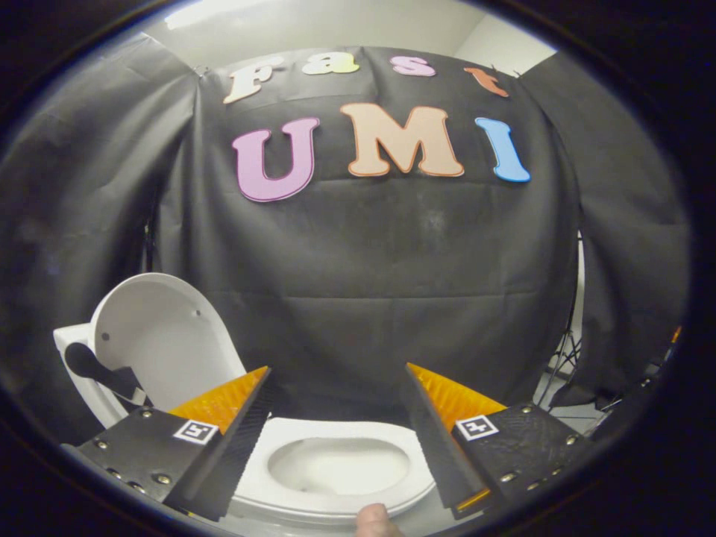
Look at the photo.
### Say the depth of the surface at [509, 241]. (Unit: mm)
664 mm

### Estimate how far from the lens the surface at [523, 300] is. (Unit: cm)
66.0 cm

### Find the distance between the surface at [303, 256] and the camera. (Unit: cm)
70.5 cm

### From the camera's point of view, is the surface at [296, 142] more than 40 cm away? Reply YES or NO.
YES

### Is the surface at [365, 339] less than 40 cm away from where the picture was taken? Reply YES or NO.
NO

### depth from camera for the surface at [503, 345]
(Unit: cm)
66.5 cm

